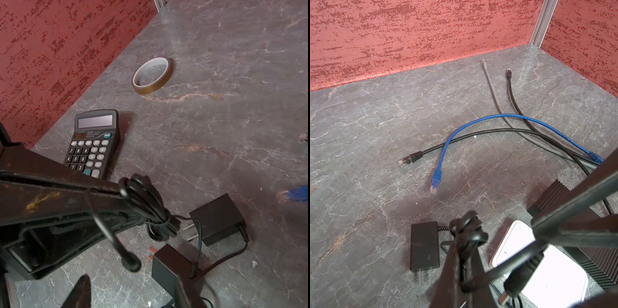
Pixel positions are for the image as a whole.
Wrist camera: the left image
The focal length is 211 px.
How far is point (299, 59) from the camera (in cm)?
30.8
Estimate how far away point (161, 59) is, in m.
0.46
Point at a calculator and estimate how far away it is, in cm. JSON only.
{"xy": [94, 143], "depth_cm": 40.9}
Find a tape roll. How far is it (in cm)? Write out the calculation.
Pixel: (153, 75)
Endpoints: (133, 88), (172, 62)
Size in the image = √((172 − 133)² + (88 − 62)²) = 47 px
Physical size ≈ 9.4 cm
Depth = focal length × physical size ÷ size in the image = 211 × 9.4 ÷ 47 = 42.2 cm
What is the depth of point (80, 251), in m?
0.13
